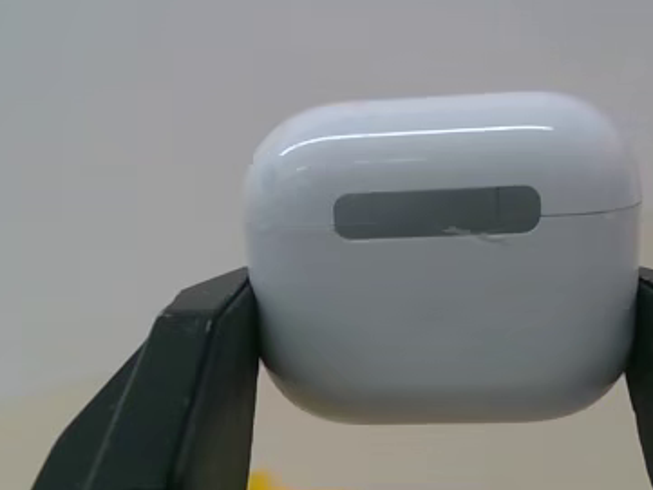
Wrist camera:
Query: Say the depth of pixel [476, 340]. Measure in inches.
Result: 3.4
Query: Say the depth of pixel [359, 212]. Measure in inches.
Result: 3.4
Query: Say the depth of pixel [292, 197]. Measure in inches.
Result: 3.4
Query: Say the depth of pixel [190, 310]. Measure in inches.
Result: 3.2
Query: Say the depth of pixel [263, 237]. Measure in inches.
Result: 3.5
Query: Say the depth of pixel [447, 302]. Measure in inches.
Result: 3.4
